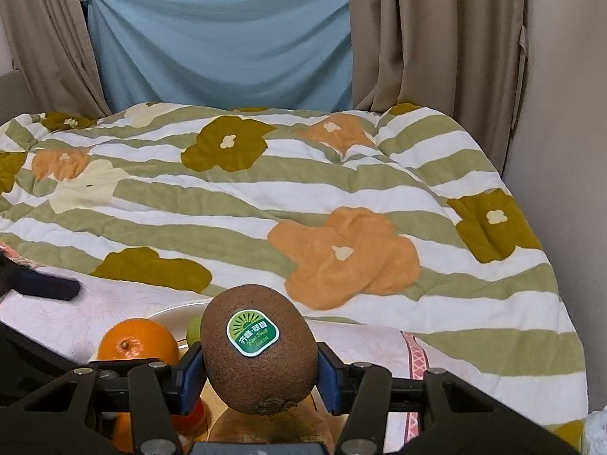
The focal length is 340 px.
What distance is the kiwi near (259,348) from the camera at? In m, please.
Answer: 0.118 m
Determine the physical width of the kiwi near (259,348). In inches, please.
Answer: 1.7 in
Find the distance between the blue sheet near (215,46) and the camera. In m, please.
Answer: 1.195 m
